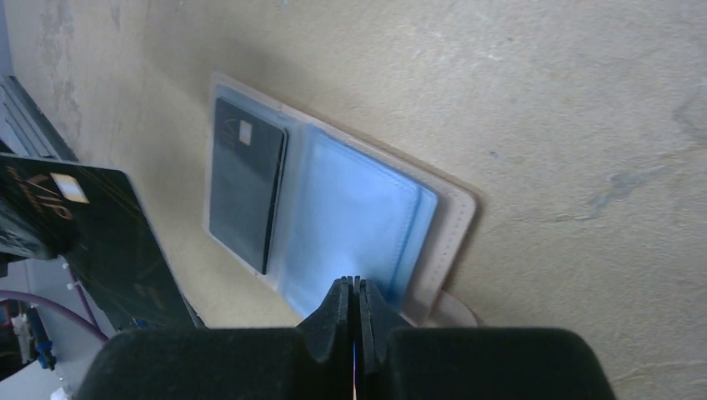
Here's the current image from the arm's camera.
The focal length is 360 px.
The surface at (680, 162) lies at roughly 9.0 centimetres from the camera.
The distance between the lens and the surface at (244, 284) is 23.4 centimetres.
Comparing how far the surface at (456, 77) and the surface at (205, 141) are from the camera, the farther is the surface at (205, 141).
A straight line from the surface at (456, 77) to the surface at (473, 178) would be 3.4 centimetres long.
